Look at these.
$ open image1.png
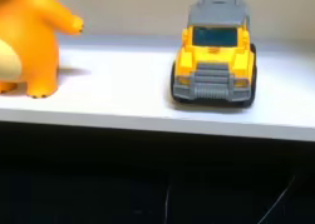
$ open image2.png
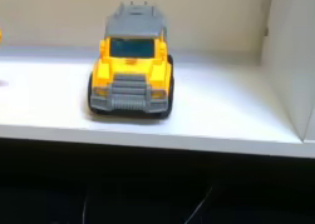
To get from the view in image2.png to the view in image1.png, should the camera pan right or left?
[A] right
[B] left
B
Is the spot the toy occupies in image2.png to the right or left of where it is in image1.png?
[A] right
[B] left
B
